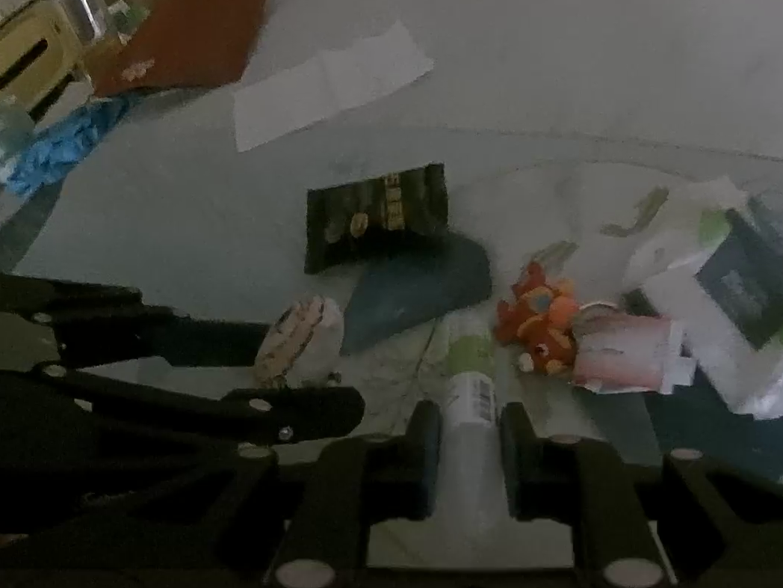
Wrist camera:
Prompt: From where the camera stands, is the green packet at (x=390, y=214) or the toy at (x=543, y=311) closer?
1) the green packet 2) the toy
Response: 2)

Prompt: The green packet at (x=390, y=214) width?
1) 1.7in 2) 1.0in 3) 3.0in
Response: 1)

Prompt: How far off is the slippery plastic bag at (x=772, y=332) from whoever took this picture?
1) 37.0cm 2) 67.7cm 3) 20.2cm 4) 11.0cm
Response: 3)

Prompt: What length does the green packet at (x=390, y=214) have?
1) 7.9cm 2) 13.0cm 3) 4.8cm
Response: 1)

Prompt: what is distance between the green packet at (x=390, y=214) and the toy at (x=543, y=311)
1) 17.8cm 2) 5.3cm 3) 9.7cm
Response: 3)

